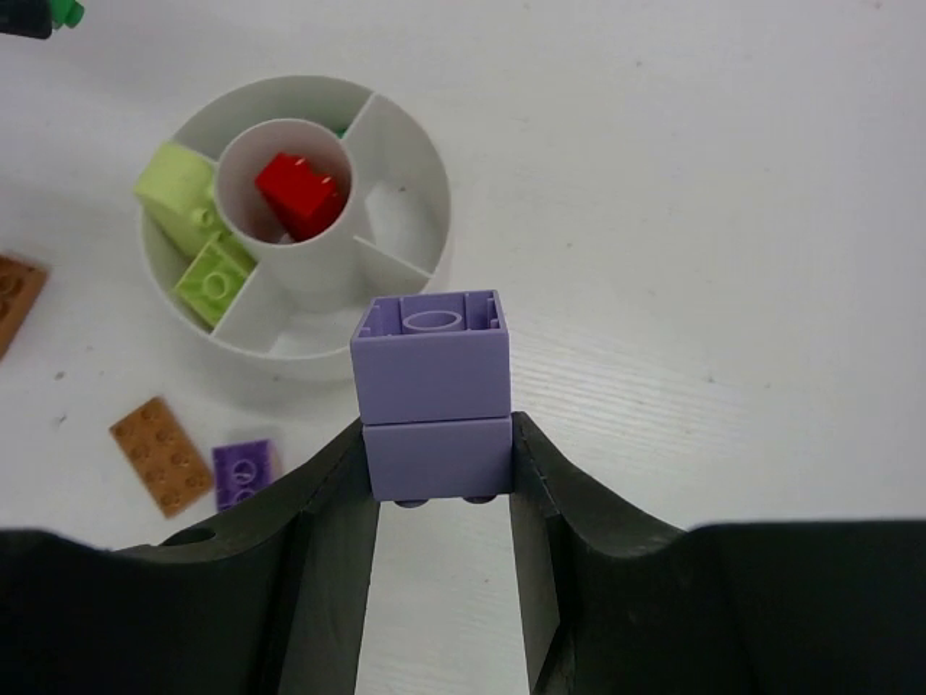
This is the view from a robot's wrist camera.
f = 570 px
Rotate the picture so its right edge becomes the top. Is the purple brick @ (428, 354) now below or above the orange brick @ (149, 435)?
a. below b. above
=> b
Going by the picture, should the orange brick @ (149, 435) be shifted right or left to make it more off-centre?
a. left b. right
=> a
